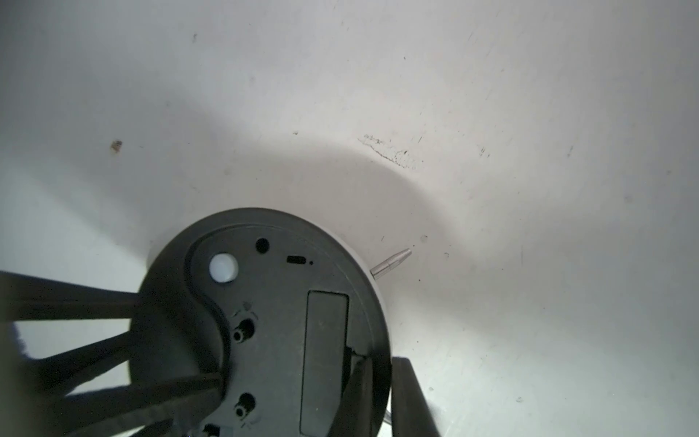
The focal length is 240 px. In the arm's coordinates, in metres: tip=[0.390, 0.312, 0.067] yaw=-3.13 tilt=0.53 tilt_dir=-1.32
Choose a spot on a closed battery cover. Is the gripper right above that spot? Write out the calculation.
Closed battery cover: at (325, 359)
Going straight down, the gripper lands at: (371, 319)
Gap right in the image ≈ -0.014 m
Gap up in the image ≈ 0.000 m
Image right, in the arm's axes = (cos(yaw), sin(yaw)) = (cos(-3.13), sin(-3.13)) = (-1.000, -0.012)
Image up, in the arm's axes = (-sin(yaw), cos(yaw)) = (0.012, -1.000)
Move = gap right × image right + gap up × image up = -0.014 × (-1.000, -0.012) + 0.000 × (0.012, -1.000) = (0.014, 0.000) m
New position = tip + move = (0.390, 0.312) + (0.014, 0.000) = (0.404, 0.312) m
Distance to move = √(0.014² + 0.000²) = 0.014 m
Lined up (within 0.02 m)? 0.014 < 0.02, so yes
